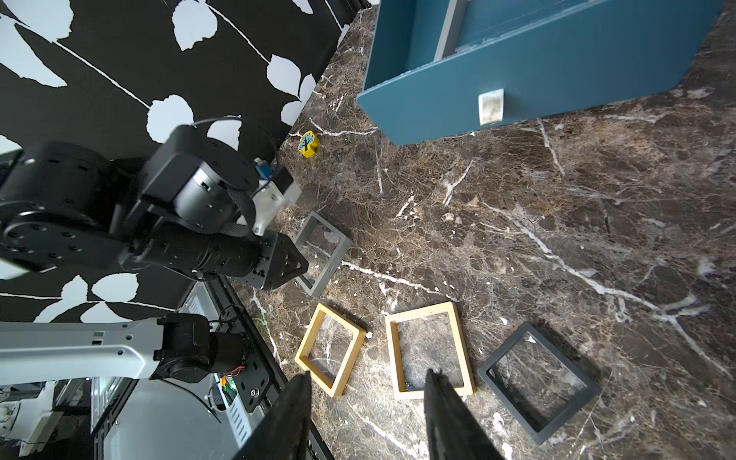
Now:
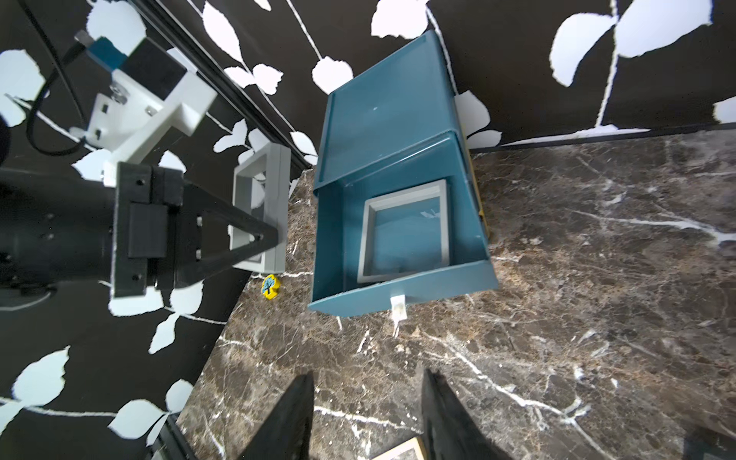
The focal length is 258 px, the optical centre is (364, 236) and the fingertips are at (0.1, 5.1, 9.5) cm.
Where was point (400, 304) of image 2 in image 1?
[494, 106]
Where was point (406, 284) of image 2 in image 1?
[519, 49]
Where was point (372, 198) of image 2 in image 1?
out of view
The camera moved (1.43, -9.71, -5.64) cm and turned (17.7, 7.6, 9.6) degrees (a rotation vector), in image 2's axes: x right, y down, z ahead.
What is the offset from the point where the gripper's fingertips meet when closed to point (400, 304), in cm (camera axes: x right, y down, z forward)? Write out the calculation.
Match in image 1: (494, 106)
Lens distortion: small, but non-square pixels can throw off triangulation
Depth ≈ 24.7 cm
Right of the camera ≈ 3.5 cm
Down from the camera ≈ 6.0 cm
From the fingertips = (right, down, depth) - fingertips = (3.5, 6.0, 24.7) - (0.1, 5.1, 9.5) = (3.4, 0.9, 15.2) cm
Between the fingers? no
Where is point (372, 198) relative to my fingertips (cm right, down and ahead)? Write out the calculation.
Match in image 1: out of view, so can't triangulate
Depth ≈ 34.5 cm
Right of the camera ≈ 1.1 cm
Down from the camera ≈ -4.7 cm
From the fingertips = (right, down, depth) - fingertips = (1.1, -4.7, 34.5) - (0.1, 5.1, 9.5) = (1.0, -9.8, 25.0) cm
Between the fingers? no
